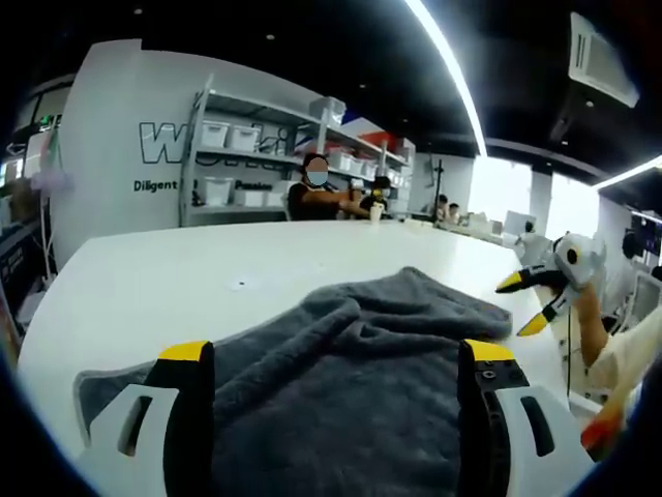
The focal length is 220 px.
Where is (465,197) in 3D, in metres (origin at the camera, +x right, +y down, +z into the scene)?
(3.745, -1.454, 5.367)

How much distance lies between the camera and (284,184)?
246.6cm

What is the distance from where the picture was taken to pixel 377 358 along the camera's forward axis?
9.22 inches

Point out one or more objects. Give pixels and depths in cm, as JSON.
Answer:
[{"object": "grey towel", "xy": [352, 362], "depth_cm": 22.5}, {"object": "table", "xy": [155, 280], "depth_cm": 32.6}]

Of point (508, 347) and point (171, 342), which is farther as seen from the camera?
point (508, 347)

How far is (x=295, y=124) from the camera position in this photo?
103.79 inches

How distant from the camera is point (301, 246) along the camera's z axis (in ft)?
2.327

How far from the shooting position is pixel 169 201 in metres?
1.882

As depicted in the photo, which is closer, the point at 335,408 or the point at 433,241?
the point at 335,408

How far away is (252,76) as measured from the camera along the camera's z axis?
210.3 cm

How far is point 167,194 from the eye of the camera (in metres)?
1.838

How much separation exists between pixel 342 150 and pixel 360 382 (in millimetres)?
4030

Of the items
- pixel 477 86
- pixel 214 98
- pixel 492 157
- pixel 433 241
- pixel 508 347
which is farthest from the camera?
pixel 492 157

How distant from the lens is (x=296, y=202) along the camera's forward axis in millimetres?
1749

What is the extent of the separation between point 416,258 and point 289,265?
45.6 centimetres

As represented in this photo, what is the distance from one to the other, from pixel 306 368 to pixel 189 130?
2.649 m

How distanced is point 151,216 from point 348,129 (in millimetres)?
3573

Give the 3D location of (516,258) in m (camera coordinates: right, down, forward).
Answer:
(1.185, 0.067, 1.068)
